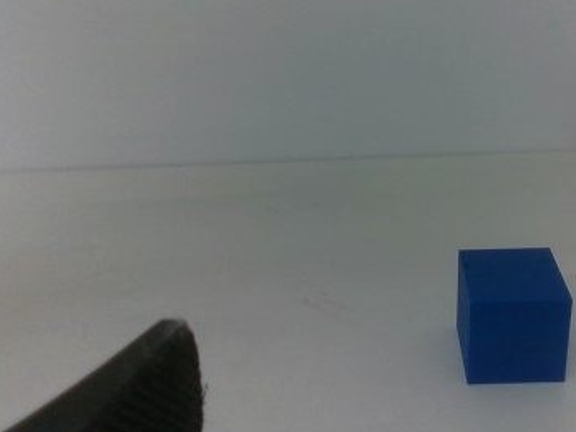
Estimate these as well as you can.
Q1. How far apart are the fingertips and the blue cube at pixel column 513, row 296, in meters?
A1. 0.255

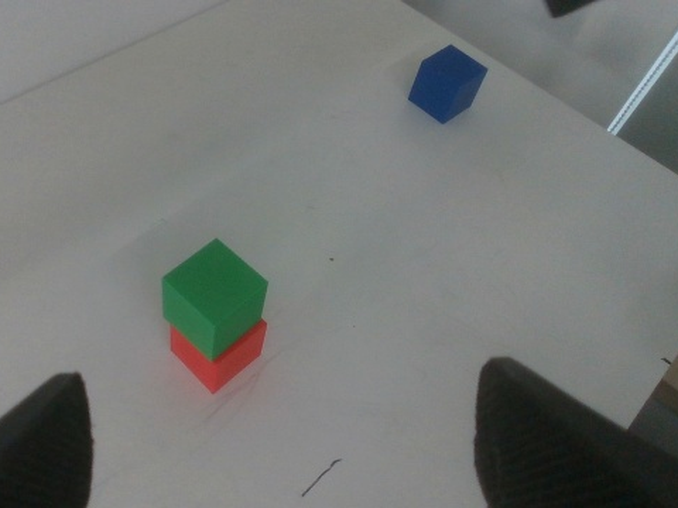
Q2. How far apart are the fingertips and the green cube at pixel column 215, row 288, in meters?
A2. 0.292

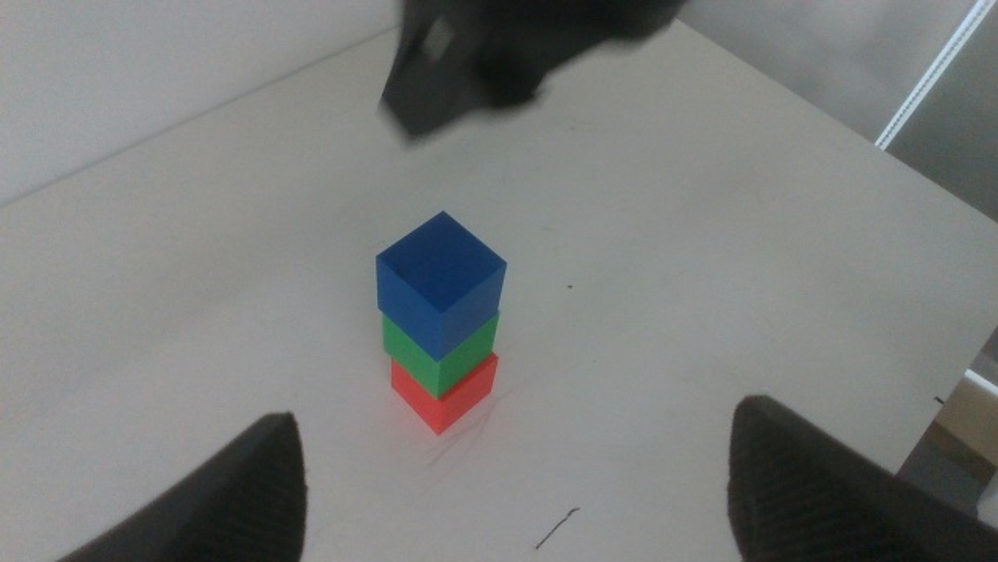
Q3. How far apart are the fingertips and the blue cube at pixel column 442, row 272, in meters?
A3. 0.263

